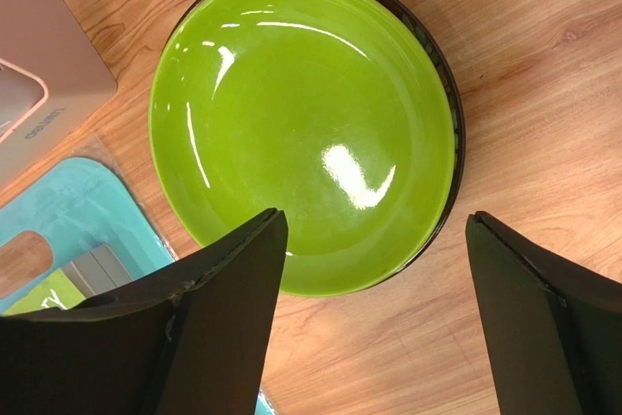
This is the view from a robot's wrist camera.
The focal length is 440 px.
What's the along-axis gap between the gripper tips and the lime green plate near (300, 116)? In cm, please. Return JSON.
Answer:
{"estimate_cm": 7}
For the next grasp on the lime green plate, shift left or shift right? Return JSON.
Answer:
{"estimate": "left"}
